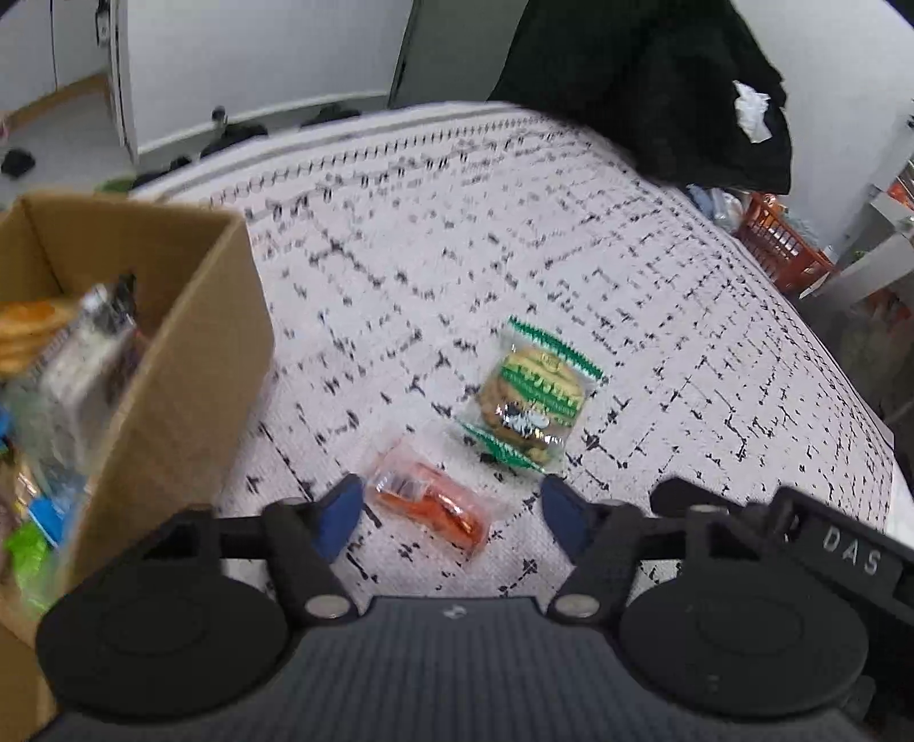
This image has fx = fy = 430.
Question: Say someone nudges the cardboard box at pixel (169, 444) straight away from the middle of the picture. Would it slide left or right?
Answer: left

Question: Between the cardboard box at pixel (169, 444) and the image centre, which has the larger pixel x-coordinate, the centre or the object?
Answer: the centre

